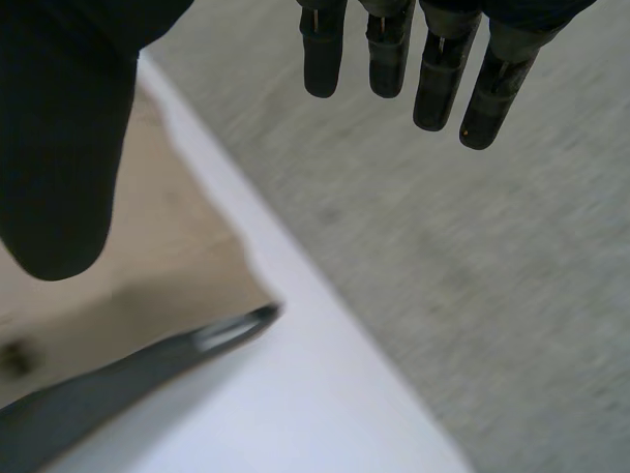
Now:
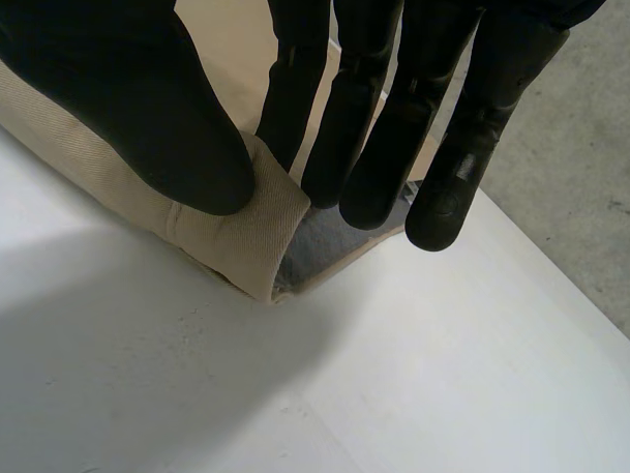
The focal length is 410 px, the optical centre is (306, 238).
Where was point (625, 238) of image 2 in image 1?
[443, 340]
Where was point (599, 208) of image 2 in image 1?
[423, 310]
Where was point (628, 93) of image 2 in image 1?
[446, 212]
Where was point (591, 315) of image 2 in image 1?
[411, 413]
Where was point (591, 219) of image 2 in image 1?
[417, 320]
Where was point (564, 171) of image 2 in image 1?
[396, 273]
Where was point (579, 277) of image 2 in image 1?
[407, 372]
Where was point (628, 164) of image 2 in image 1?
[446, 274]
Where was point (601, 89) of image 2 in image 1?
[426, 205]
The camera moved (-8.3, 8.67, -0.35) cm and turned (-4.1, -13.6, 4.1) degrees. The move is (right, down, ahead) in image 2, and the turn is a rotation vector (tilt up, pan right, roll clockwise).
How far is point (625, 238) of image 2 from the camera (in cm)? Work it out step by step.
Same point in image 1: (443, 340)
Lens distortion: small
With the camera's turn undone = (443, 340) rotated by (4.1, 13.6, -4.1) degrees = (567, 305)
Disparity in y = 305 − 238 = 67 px
Pixels from centre = 305 − 238 = 67 px
Depth = (focal length × move down − pixels from centre × move ahead) ÷ disparity = (410 × 8.67 − 67 × (-0.35)) ÷ 67 = (3554.7 − (-23.45)) ÷ 67 = 3578.15 ÷ 67 = 53.4 cm
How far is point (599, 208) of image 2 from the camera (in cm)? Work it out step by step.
Same point in image 1: (423, 310)
Lens distortion: small
With the camera's turn undone = (423, 310) rotated by (4.1, 13.6, -4.1) degrees = (541, 273)
Disparity in y = 273 − 208 = 65 px
Pixels from centre = 273 − 238 = 35 px
Depth = (focal length × move down − pixels from centre × move ahead) ÷ disparity = (410 × 8.67 − 35 × (-0.35)) ÷ 65 = (3554.7 − (-12.25)) ÷ 65 = 3566.95 ÷ 65 = 54.9 cm
